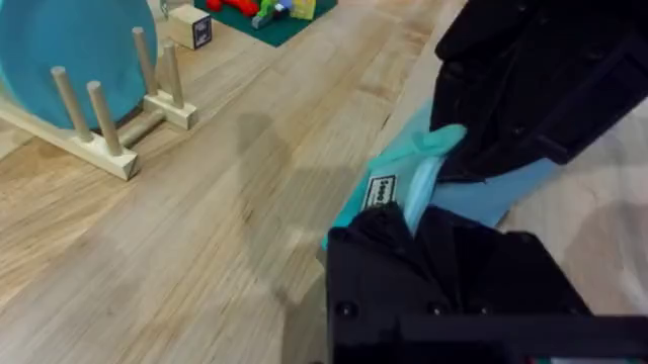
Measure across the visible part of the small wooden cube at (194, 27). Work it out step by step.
Actual size ≈ 4.2 cm
Edge pixels: (168, 27), (211, 27)
Apparent size = 211 - 168 = 43 px
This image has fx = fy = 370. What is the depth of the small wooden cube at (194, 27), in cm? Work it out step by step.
Depth = focal length · actual size / apparent size = 370 · 4.2 / 43 = 36.1 cm
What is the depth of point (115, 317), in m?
0.206
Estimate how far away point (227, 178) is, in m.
0.284
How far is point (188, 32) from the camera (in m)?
0.368
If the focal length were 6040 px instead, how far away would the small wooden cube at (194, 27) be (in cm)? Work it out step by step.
Depth = focal length · actual size / apparent size = 6040 · 4.2 / 43 = 590.0 cm
